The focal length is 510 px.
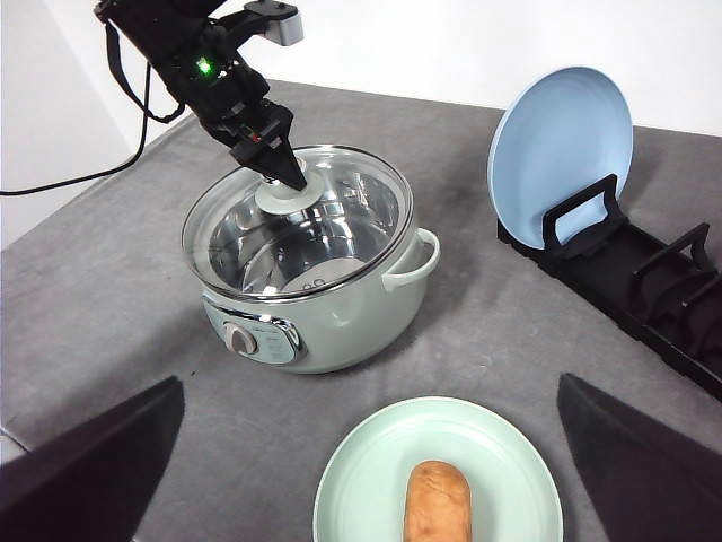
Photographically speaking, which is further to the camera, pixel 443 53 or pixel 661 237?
pixel 443 53

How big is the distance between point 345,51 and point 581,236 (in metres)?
0.60

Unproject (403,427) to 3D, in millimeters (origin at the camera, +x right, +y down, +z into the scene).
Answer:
(31, 150, 485)

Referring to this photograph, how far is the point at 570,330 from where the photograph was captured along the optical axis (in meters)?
0.54

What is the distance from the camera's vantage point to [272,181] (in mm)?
503

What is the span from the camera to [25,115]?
4.628ft

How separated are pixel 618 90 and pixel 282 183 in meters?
0.38

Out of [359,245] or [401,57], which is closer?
[359,245]

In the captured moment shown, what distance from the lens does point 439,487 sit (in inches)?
15.97

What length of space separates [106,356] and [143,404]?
61.1cm

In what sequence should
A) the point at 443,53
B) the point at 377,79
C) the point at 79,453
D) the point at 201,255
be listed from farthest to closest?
1. the point at 377,79
2. the point at 443,53
3. the point at 201,255
4. the point at 79,453

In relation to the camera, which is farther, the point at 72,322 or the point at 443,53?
the point at 443,53

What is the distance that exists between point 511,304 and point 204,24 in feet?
1.34

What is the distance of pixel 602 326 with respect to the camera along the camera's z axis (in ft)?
1.76

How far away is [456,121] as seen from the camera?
2.828 ft

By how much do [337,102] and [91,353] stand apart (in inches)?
24.30

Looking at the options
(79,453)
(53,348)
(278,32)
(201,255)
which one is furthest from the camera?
(53,348)

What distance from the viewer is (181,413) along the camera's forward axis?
0.11 m

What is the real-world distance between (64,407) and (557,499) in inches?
20.87

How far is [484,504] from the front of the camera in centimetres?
43.1

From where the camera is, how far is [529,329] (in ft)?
1.80

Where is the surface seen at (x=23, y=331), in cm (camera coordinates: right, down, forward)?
(-46.7, 8.3, 68.8)

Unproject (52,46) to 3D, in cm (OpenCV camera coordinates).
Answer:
(-87.3, -61.1, 140.1)
